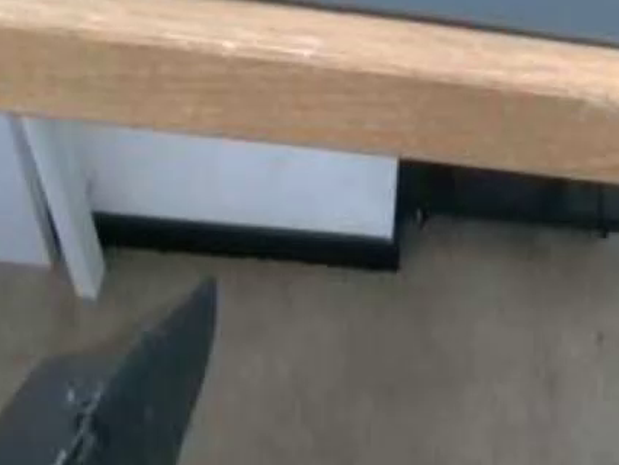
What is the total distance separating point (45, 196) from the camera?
1.133 metres

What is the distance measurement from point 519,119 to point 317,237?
0.943 metres

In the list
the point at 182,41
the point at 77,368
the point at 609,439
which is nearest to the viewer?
the point at 77,368

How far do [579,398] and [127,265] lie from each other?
2.351ft

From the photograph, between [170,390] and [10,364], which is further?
[10,364]

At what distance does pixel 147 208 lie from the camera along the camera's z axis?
46.00 inches

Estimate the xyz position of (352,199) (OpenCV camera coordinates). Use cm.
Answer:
(7.1, -3.8, 112.3)

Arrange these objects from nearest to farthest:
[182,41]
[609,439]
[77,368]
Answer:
[77,368] < [182,41] < [609,439]

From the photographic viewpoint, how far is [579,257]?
3.875 feet

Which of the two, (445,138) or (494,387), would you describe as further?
(494,387)

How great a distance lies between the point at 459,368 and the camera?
40.94 inches

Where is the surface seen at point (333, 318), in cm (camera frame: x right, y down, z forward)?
(4.0, 10.0, 110.5)

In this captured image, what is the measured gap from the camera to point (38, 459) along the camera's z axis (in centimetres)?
8.9

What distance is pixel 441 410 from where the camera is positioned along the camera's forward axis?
99.6cm

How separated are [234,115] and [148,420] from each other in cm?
11.8

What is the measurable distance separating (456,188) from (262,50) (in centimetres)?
103.1

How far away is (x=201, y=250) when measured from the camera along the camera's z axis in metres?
1.173

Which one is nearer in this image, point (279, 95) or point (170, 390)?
point (170, 390)

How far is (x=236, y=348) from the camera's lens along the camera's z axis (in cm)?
107.2

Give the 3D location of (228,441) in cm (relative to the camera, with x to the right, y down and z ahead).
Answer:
(-10.6, 21.1, 97.3)

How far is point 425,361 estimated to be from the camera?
104.9 cm

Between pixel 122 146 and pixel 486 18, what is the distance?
96.1 centimetres
